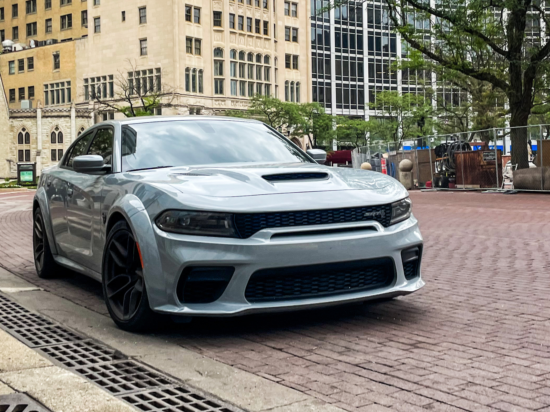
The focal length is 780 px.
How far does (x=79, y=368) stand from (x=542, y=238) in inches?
323

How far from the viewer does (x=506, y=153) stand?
97.8 ft

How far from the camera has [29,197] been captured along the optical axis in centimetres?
3740

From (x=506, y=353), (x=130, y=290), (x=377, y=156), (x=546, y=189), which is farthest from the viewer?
(x=377, y=156)

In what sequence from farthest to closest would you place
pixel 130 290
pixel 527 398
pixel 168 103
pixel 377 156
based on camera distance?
pixel 168 103
pixel 377 156
pixel 130 290
pixel 527 398

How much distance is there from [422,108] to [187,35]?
22612mm

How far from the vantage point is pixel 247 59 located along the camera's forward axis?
7750 centimetres

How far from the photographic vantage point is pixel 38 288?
7677mm

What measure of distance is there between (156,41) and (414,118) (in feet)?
81.0

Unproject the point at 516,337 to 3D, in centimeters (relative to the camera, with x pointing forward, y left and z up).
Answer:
(503, -152, -82)

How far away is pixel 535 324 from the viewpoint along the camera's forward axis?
538cm

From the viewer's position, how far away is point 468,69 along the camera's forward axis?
24.1m

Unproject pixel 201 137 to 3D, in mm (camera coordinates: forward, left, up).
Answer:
(6638, 635, 589)

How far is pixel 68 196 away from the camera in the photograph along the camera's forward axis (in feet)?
23.4

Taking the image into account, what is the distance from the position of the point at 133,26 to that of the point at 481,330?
72.4 m

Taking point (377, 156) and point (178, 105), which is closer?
point (377, 156)

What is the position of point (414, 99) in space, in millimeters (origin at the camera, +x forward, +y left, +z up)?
(68257, -12234, 9386)

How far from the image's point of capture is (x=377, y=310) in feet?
20.0

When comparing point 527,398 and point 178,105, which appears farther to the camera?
point 178,105

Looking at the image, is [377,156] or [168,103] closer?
[377,156]

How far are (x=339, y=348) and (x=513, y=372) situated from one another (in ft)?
3.63

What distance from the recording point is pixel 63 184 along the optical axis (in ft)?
24.1

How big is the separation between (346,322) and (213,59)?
229ft
